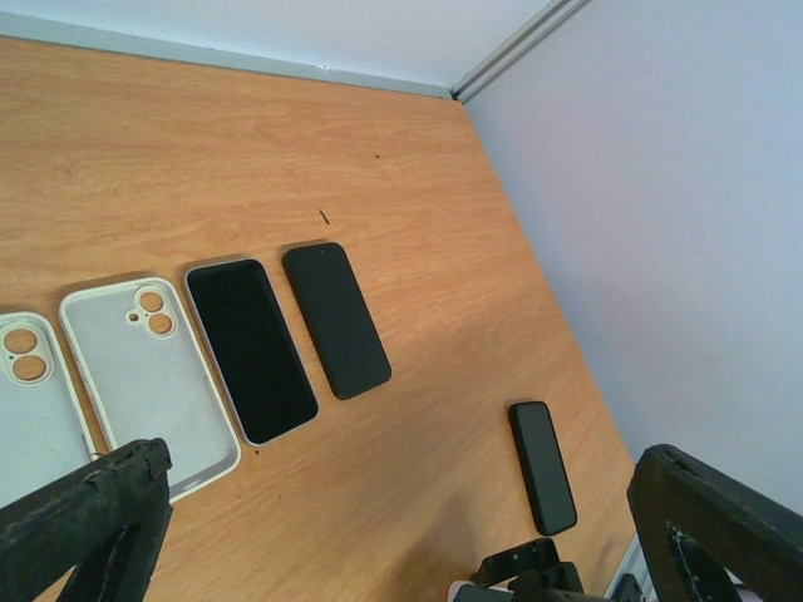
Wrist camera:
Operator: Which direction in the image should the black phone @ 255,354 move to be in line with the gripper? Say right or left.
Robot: Right.
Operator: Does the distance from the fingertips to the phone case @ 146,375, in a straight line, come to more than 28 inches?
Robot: No.
